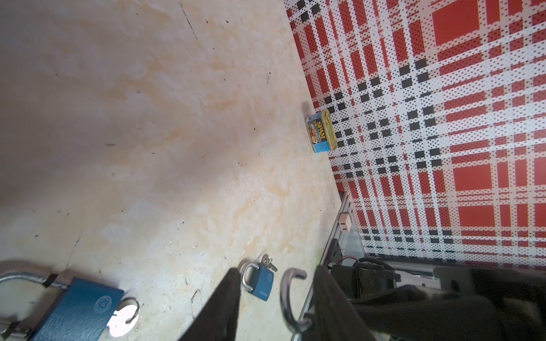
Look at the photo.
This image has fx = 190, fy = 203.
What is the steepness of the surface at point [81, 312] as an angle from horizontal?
3°
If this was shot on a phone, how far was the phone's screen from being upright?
37°
